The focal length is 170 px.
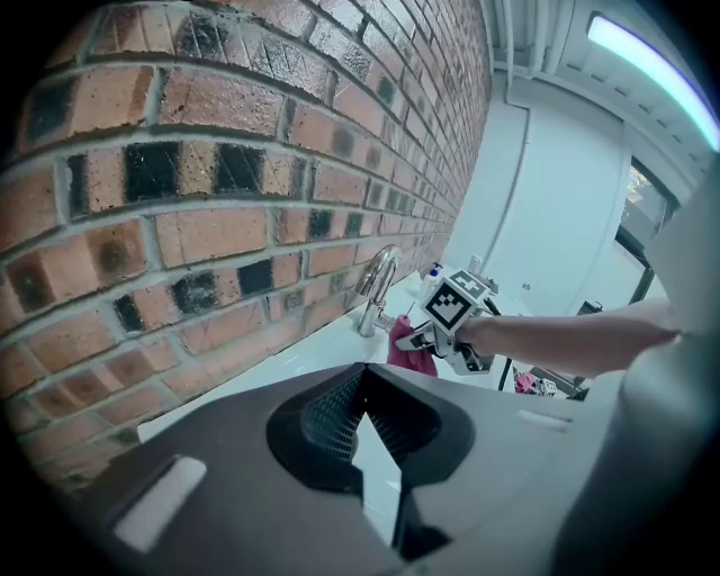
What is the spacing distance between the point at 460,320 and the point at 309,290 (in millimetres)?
239

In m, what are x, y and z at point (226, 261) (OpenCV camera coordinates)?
(-0.142, -0.025, 0.150)

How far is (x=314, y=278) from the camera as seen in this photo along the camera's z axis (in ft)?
0.911

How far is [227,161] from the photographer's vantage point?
0.347ft

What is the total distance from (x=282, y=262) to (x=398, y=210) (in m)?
0.319

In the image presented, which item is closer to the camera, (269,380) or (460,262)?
(269,380)

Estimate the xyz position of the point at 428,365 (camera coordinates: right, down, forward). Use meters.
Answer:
(0.129, 0.157, 0.302)

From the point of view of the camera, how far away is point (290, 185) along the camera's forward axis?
0.552ft

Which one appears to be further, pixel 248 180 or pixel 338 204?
pixel 338 204

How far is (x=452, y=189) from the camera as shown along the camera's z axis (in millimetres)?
775

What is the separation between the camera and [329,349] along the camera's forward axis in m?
0.353

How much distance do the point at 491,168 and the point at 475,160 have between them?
0.170 m

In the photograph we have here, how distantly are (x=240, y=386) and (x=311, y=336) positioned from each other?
0.165 m

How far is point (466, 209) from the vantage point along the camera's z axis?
1.254m

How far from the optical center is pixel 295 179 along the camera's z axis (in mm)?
169

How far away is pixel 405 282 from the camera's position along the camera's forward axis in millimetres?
722

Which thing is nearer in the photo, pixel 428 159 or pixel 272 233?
pixel 272 233

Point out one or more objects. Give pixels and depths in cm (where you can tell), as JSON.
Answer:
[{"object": "rolled pink cloth", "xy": [413, 360], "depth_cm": 31.3}, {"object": "chrome gooseneck faucet", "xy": [377, 286]}]
